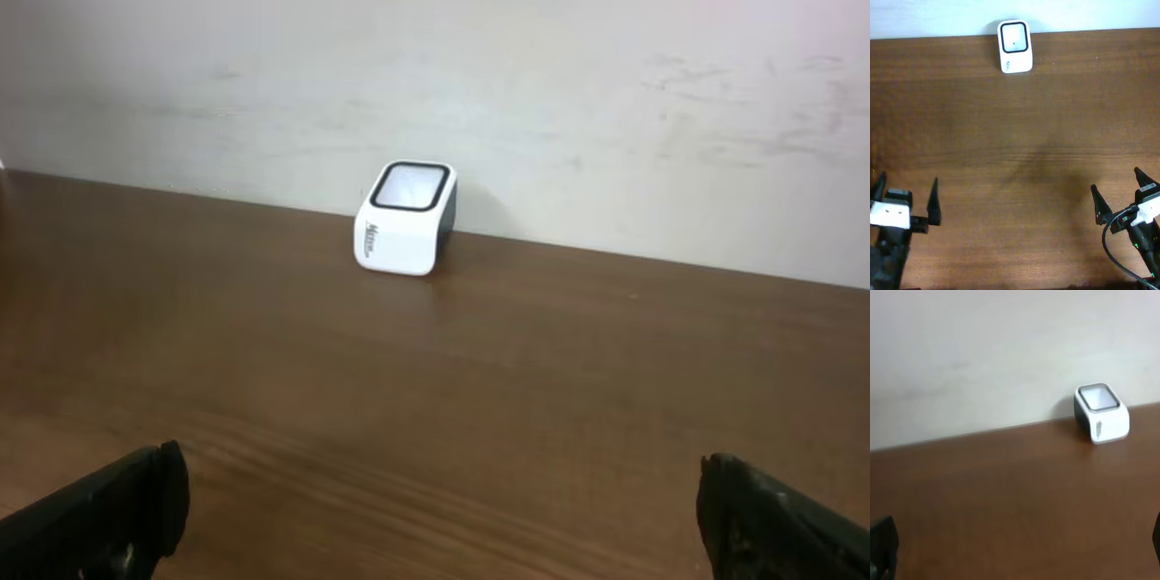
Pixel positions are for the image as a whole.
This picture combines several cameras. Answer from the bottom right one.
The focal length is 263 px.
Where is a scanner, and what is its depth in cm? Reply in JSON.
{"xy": [1102, 413], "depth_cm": 54.6}
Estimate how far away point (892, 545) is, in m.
0.092
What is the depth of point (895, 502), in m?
0.473
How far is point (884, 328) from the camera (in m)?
0.522
